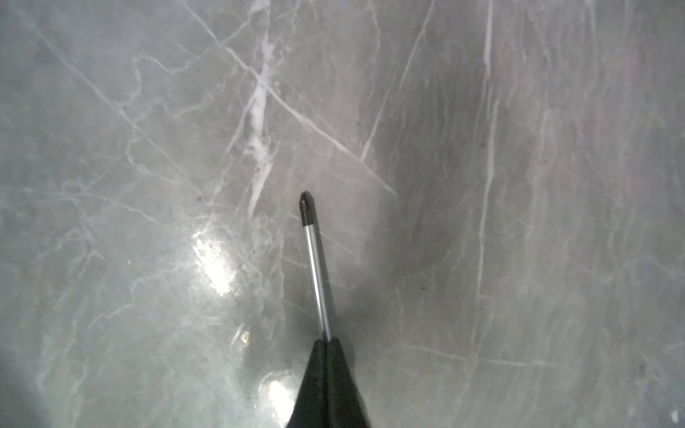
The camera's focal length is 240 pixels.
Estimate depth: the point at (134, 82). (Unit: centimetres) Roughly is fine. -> 9 centimetres
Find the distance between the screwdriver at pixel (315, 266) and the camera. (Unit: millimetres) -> 100 millimetres
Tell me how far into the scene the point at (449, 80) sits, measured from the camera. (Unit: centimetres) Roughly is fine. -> 10 centimetres
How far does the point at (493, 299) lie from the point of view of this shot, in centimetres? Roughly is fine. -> 11 centimetres
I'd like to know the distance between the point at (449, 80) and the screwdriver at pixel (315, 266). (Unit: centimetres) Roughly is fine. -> 9 centimetres
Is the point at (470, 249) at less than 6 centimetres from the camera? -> No
